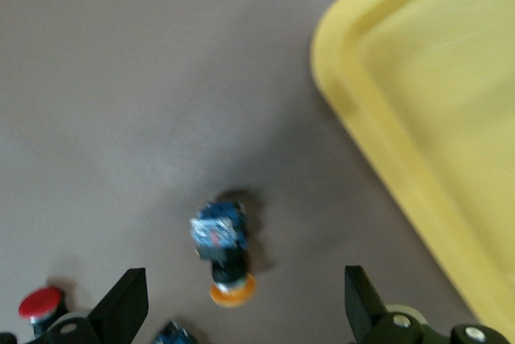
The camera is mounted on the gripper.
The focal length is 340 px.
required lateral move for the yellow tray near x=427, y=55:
right
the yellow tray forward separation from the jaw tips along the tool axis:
42 mm
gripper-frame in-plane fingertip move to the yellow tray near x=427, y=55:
right by 103 mm, up by 110 mm
